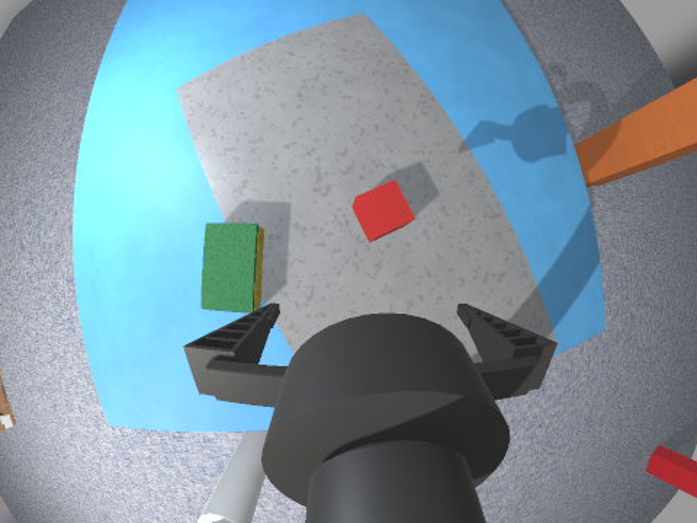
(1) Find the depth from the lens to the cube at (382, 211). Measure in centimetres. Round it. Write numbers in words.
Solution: thirty-two centimetres
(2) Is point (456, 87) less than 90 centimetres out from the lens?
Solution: yep
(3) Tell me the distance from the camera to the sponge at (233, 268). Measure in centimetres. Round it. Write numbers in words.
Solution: thirty-two centimetres
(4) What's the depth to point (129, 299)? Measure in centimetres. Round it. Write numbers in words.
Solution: thirty-four centimetres
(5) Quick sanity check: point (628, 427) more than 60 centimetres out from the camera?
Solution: yep
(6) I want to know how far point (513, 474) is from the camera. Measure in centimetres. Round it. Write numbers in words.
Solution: one hundred centimetres
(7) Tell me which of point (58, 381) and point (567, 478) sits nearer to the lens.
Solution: point (58, 381)
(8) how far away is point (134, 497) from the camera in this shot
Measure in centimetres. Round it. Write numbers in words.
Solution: eighty-six centimetres
